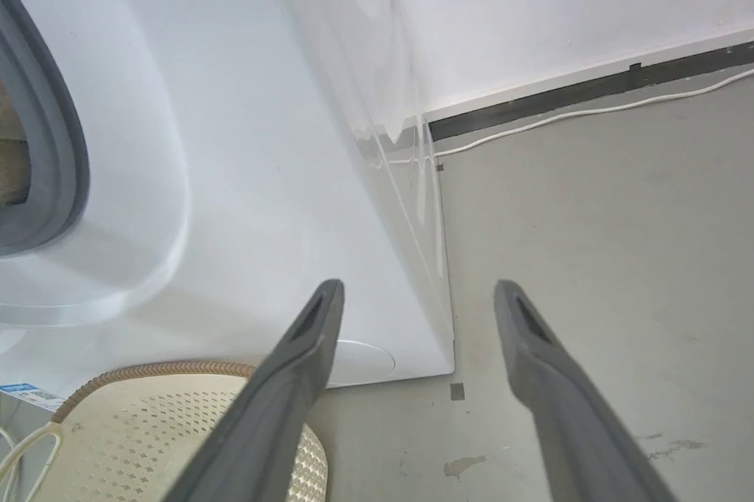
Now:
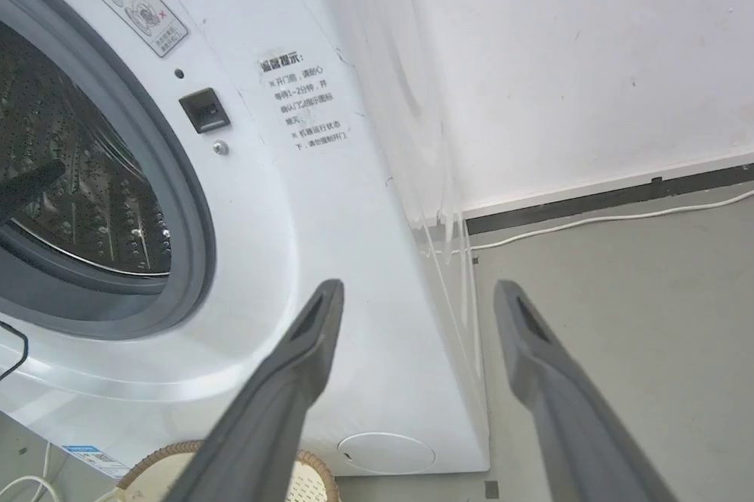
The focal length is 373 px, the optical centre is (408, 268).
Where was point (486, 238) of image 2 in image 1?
[451, 143]
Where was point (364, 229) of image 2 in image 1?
[251, 49]
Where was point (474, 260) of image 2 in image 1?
[438, 167]
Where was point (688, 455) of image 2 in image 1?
[659, 346]
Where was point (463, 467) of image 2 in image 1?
[426, 371]
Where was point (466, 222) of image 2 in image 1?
[429, 126]
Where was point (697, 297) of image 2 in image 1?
[673, 189]
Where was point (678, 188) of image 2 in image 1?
[657, 77]
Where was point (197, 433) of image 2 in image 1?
[131, 358]
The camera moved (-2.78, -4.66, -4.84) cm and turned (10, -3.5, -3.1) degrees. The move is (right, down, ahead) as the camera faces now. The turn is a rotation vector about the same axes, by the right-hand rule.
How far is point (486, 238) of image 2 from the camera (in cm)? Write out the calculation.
In image 1: (451, 143)
Lens distortion: small
Without the rotation = (451, 143) rotated by (-10, 3.5, 3.1) degrees = (477, 214)
Disparity in y = 214 - 238 = -24 px
Pixels from centre = 214 - 268 = -54 px
Depth = (focal length * move down - pixels from centre * move ahead) / disparity = (373 * (-4.66) - (-54) * (-4.84)) / (-24) = (-1738.18 - 261.36) / (-24) = -1999.54 / (-24) = 83.3 cm
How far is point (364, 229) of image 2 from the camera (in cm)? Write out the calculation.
In image 1: (251, 49)
Lens distortion: small
Without the rotation = (251, 49) rotated by (-10, 3.5, 3.1) degrees = (298, 126)
Disparity in y = 126 - 229 = -103 px
Pixels from centre = 126 - 268 = -142 px
Depth = (focal length * move down - pixels from centre * move ahead) / disparity = (373 * (-4.66) - (-142) * (-4.84)) / (-103) = (-1738.18 - 687.28) / (-103) = -2425.46 / (-103) = 23.5 cm
